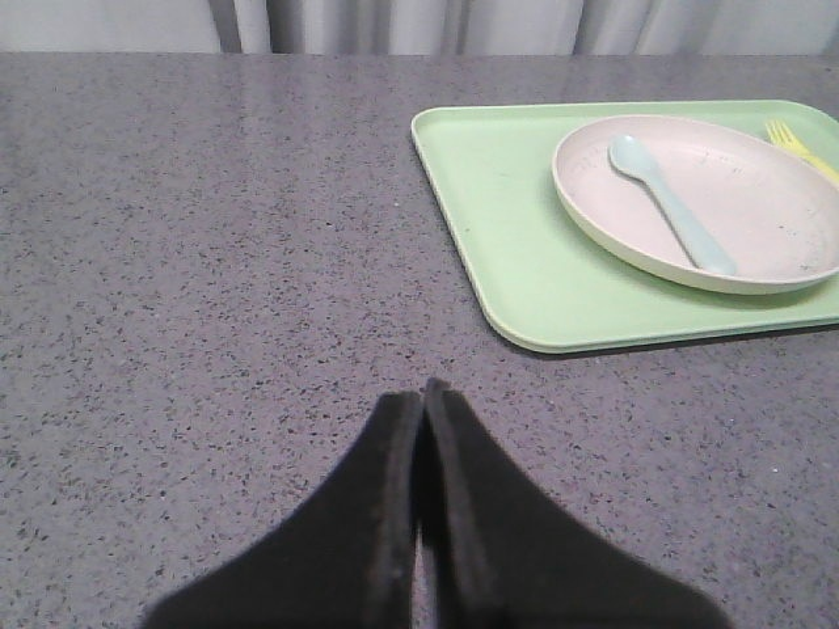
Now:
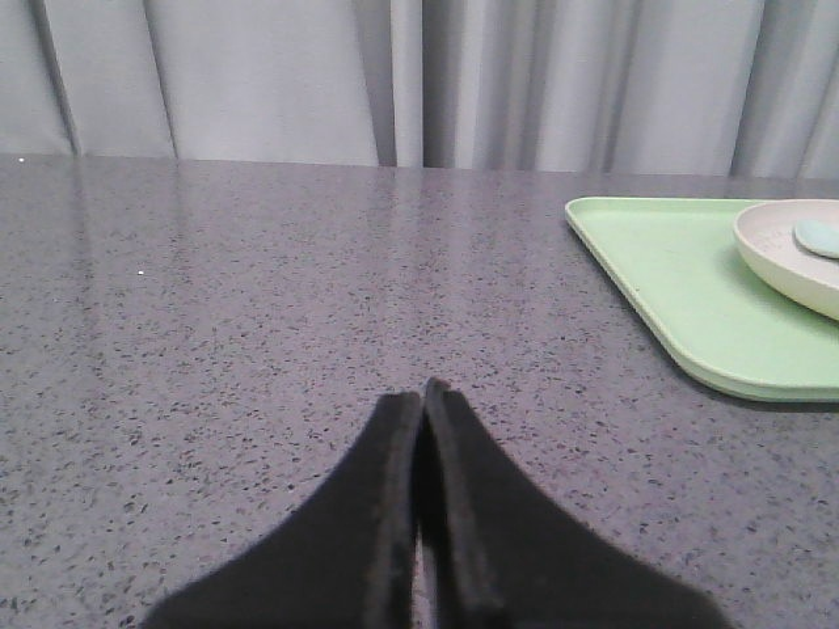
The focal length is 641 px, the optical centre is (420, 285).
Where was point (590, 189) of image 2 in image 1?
[440, 82]
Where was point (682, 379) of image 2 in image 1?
[491, 333]
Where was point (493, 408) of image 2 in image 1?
[336, 384]
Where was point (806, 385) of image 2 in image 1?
[581, 343]
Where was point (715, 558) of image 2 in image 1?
hidden
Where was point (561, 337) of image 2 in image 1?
[398, 293]
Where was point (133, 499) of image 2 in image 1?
[24, 525]
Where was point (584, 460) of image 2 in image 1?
hidden
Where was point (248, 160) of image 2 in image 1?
[71, 50]
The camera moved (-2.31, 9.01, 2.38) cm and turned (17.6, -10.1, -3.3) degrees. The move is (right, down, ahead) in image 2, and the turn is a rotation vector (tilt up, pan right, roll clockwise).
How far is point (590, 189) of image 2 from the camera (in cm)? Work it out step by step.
Match in image 1: (440, 82)
Lens distortion: small
Corrected for the turn = (440, 82) rotated by (-17.6, 10.1, 3.3) degrees = (558, 288)
Shift in y = 288 − 189 = 99 px
Pixels from centre = 288 − 285 = 3 px
Depth = (focal length × move down − pixels from centre × move ahead) ÷ shift = (641 × 9.01 − 3 × 2.38) ÷ 99 = (5775.41 − 7.14) ÷ 99 = 5768.27 ÷ 99 = 58.3 cm
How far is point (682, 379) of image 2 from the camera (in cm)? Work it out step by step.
Match in image 1: (491, 333)
Lens distortion: small
Corrected for the turn = (491, 333) rotated by (-17.6, 10.1, 3.3) degrees = (611, 557)
Shift in y = 557 − 379 = 178 px
Pixels from centre = 557 − 285 = 272 px
Depth = (focal length × move down − pixels from centre × move ahead) ÷ shift = (641 × 9.01 − 272 × 2.38) ÷ 178 = (5775.41 − 647.36) ÷ 178 = 5128.05 ÷ 178 = 28.8 cm
